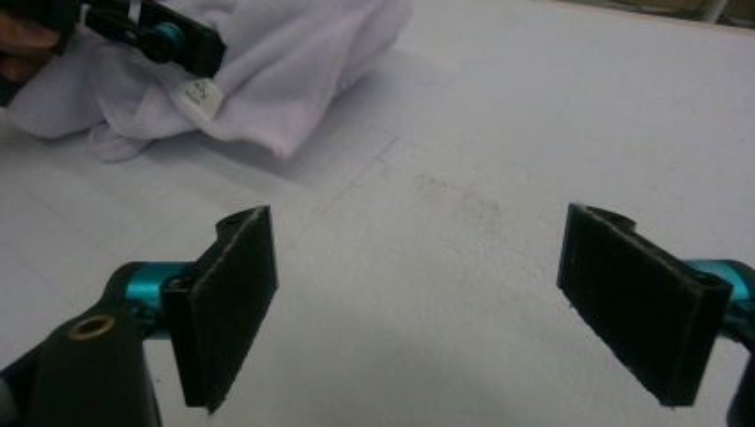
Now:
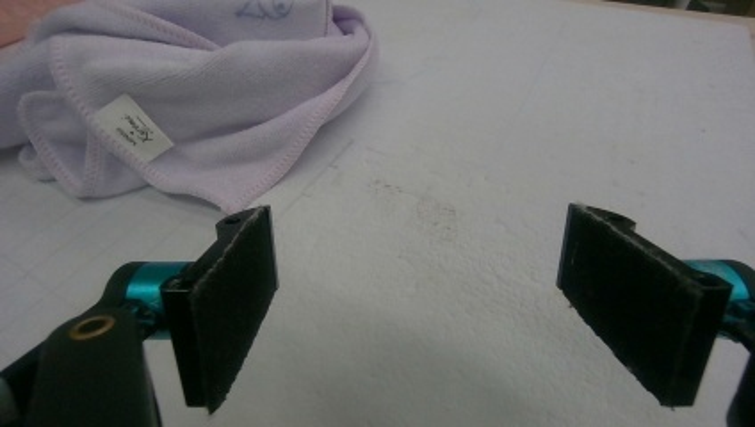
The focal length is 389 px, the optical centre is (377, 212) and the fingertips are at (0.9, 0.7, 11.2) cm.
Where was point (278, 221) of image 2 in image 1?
[329, 209]
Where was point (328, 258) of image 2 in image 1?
[379, 245]
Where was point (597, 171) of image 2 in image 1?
[636, 176]
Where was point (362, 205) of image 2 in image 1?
[409, 197]
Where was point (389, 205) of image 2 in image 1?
[435, 198]
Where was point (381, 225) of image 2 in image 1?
[428, 216]
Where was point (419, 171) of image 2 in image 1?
[463, 168]
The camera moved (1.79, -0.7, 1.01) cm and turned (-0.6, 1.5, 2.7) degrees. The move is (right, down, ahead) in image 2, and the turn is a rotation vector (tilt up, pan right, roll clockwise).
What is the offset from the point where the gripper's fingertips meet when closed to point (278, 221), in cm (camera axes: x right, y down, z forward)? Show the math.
Match in image 1: (329, 209)
Lens distortion: small
Without the rotation = (329, 209) rotated by (0.6, -1.5, -2.7) degrees = (318, 207)
Shift in x = 318 - 278 = 40 px
Pixels from centre = 318 - 377 = -59 px
Depth = (focal length * move right - pixels from centre * move ahead) / shift = (389 * 1.79 - (-59) * 1.01) / 40 = (696.31 - (-59.59)) / 40 = 755.9 / 40 = 18.9 cm
Right of the camera = (x - centre x) * depth / focal length = (278 - 377) * 18.9 / 389 = -4.8 cm
Down from the camera = (y - centre y) * depth / focal length = (221 - 212) * 18.9 / 389 = 0.4 cm
From the fingertips = (right, down, depth) - fingertips = (-4.8, 0.4, 18.9) - (0.9, 0.7, 11.2) = (-5.7, -0.3, 7.7) cm
Between the fingers? no
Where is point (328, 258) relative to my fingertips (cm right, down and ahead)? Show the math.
Match in image 1: (379, 245)
Lens distortion: small
Without the rotation = (379, 245) rotated by (0.6, -1.5, -2.7) degrees = (370, 241)
Shift in x = 370 - 328 = 42 px
Pixels from centre = 370 - 377 = -7 px
Depth = (focal length * move right - pixels from centre * move ahead) / shift = (389 * 1.79 - (-7) * 1.01) / 42 = (696.31 - (-7.07)) / 42 = 703.38 / 42 = 16.7 cm
Right of the camera = (x - centre x) * depth / focal length = (328 - 377) * 16.7 / 389 = -2.1 cm
Down from the camera = (y - centre y) * depth / focal length = (258 - 212) * 16.7 / 389 = 2.0 cm
From the fingertips = (right, down, depth) - fingertips = (-2.1, 2.0, 16.7) - (0.9, 0.7, 11.2) = (-3.0, 1.3, 5.5) cm
Between the fingers? no
